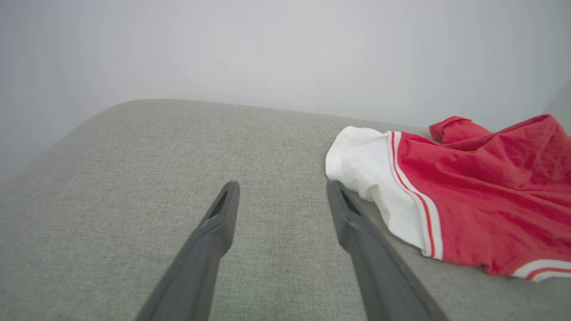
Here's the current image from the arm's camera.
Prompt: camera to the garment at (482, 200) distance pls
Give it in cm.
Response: About 22.5cm.

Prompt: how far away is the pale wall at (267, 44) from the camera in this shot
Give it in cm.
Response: About 46.9cm.

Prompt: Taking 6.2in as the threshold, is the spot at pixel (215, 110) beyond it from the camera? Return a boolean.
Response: True

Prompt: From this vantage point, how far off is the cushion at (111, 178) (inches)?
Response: About 9.0in.

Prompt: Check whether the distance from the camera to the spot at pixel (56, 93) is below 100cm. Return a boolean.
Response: True

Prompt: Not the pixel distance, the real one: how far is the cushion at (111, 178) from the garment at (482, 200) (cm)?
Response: About 39.2cm.

